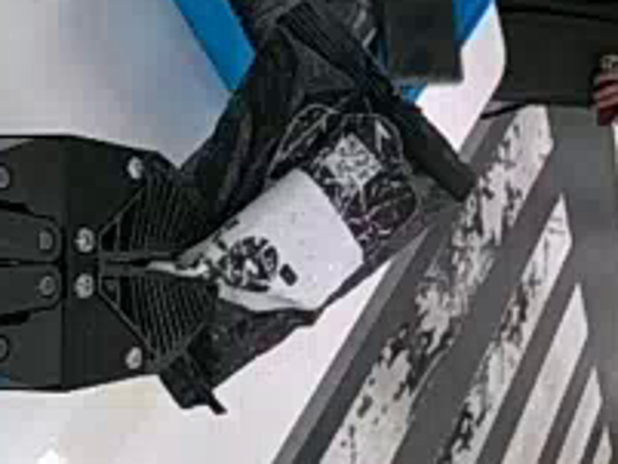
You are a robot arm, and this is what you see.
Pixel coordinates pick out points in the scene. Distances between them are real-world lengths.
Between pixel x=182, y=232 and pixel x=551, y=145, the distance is 120.1 inches.
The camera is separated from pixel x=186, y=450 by 20.9 inches.
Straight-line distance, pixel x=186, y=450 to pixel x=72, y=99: 10.7 inches.
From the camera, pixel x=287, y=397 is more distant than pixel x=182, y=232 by 13.0 inches.
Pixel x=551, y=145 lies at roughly 120.3 inches from the camera.
